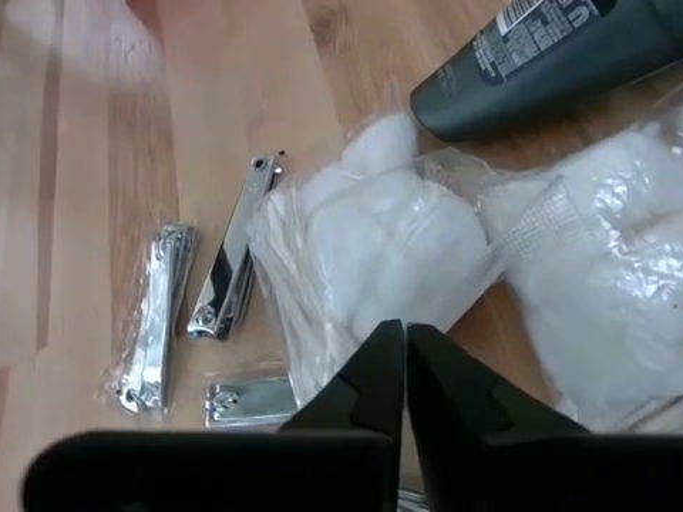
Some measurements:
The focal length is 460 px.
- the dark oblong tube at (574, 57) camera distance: 123 mm
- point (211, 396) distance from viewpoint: 166 mm
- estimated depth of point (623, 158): 111 mm
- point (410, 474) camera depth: 134 mm
